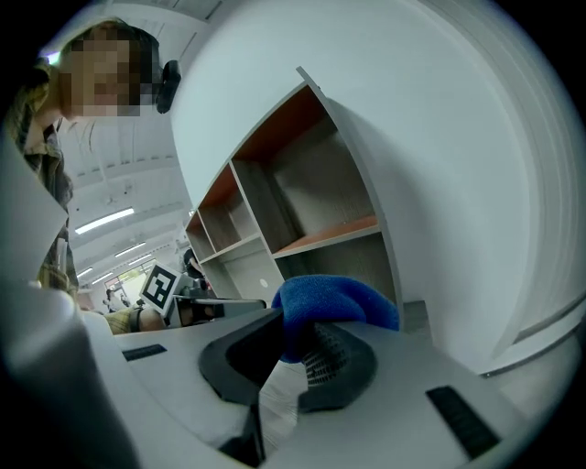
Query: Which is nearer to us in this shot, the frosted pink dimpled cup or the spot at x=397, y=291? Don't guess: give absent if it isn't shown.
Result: absent
